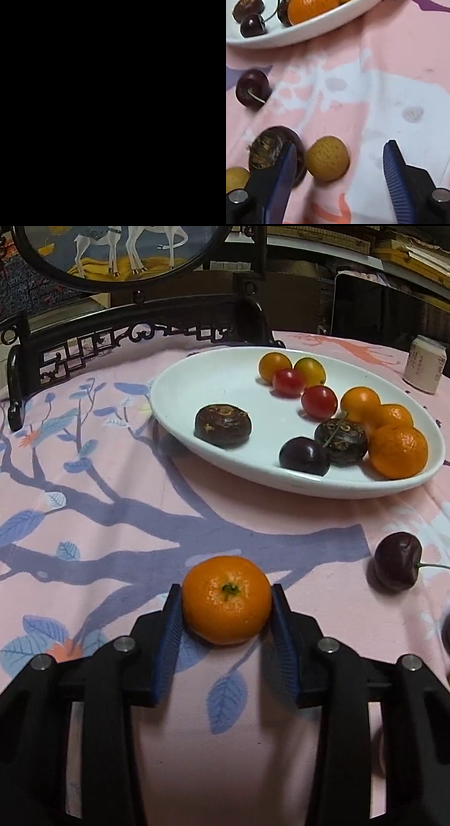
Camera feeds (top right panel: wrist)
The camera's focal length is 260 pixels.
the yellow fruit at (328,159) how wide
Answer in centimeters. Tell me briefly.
Measured across, the yellow fruit at (328,159) comes to 2.6 cm.
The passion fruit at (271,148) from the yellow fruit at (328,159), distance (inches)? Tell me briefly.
Going straight from the passion fruit at (271,148) to the yellow fruit at (328,159) covers 1.4 in.
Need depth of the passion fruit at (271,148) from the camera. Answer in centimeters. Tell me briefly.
The passion fruit at (271,148) has a depth from the camera of 14.5 cm.
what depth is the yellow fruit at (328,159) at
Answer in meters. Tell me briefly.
The yellow fruit at (328,159) lies at roughly 0.134 m from the camera.
